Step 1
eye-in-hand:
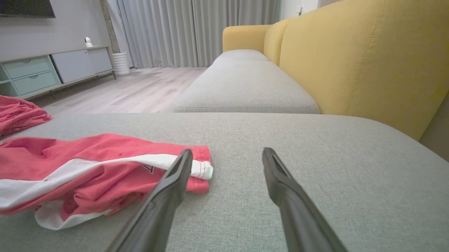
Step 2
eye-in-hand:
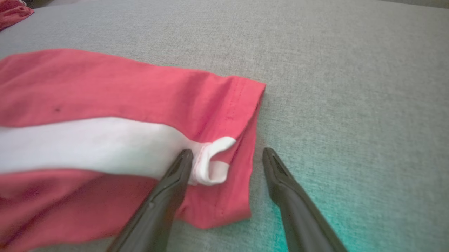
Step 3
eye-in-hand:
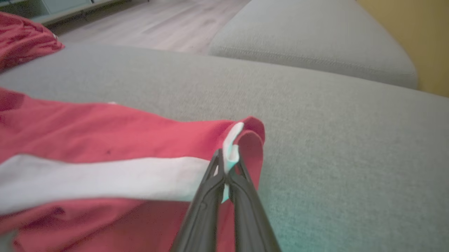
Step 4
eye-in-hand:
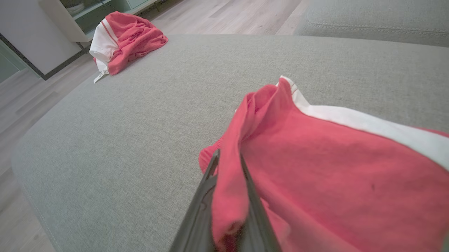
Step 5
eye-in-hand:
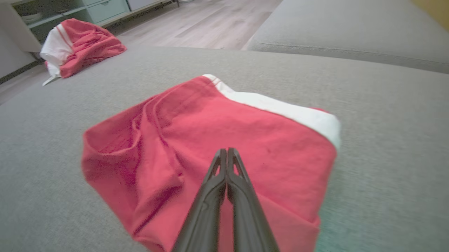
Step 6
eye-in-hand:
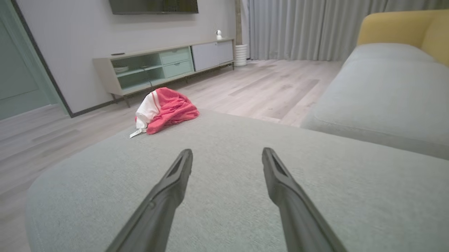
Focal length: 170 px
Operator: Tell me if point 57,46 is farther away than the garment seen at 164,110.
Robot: yes
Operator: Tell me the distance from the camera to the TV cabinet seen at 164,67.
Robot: 2.0 metres
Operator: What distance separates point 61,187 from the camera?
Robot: 0.3 metres
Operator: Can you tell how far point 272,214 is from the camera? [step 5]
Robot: 0.1 metres
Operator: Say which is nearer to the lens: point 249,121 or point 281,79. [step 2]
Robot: point 249,121
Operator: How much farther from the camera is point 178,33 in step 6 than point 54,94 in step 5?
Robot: 2.1 metres
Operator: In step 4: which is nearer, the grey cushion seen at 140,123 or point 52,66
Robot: the grey cushion seen at 140,123
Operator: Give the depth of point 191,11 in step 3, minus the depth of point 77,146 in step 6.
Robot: 0.7 metres
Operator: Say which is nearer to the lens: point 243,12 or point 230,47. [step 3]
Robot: point 230,47
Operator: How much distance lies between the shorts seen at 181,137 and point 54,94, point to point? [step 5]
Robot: 0.3 metres
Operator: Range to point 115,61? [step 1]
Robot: 2.8 metres
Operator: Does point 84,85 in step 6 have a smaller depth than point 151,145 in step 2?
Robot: no
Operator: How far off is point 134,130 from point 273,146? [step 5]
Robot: 0.1 metres
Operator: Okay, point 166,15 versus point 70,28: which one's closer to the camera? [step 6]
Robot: point 70,28
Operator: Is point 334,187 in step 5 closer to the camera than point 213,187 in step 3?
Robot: no
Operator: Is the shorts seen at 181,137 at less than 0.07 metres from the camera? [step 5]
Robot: no
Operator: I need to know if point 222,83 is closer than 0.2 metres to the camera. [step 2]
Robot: yes
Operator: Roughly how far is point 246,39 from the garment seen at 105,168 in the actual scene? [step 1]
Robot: 2.8 metres
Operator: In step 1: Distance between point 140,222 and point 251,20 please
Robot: 3.9 metres
